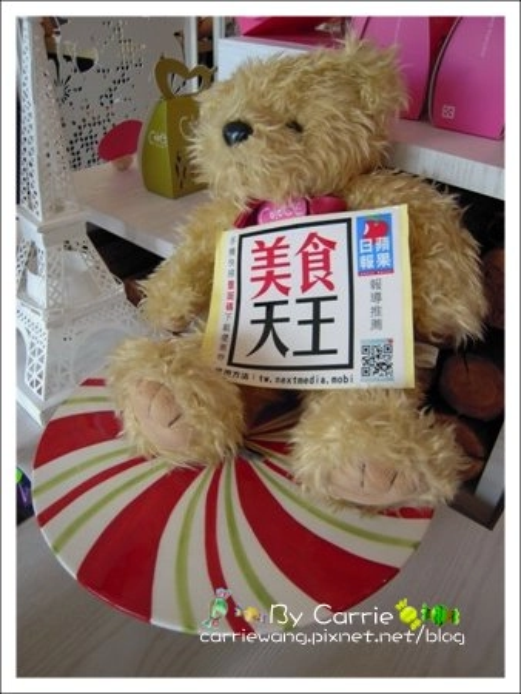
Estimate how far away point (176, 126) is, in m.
0.76
